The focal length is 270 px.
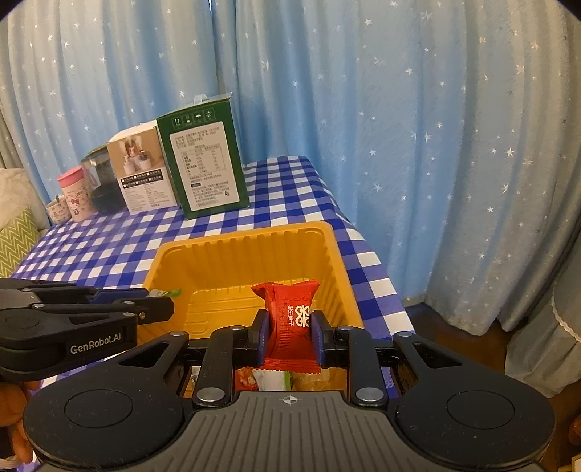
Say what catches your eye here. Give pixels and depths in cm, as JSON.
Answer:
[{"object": "pink printed tin", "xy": [74, 192], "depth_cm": 53.9}]

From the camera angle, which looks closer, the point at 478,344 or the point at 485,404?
the point at 485,404

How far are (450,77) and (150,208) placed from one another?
2.740ft

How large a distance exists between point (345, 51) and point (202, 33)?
0.366 metres

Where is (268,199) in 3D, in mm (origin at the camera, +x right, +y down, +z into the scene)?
(-41, -99, 509)

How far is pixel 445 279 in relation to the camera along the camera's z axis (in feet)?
3.118

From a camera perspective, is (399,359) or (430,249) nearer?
(399,359)

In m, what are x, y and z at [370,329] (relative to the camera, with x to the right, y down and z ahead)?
(0.083, 0.080, 0.264)

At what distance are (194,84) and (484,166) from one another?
82.5cm

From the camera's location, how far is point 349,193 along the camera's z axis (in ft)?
2.610

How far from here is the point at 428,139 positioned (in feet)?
2.151

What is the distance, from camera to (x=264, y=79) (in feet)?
1.849

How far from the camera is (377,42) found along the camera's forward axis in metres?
0.498

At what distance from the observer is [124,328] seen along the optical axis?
11.6cm

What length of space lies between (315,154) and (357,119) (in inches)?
6.26

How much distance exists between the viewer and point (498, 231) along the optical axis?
69.5 cm

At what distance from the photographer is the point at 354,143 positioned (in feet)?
2.304

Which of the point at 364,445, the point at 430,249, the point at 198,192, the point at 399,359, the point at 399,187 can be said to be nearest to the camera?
the point at 364,445
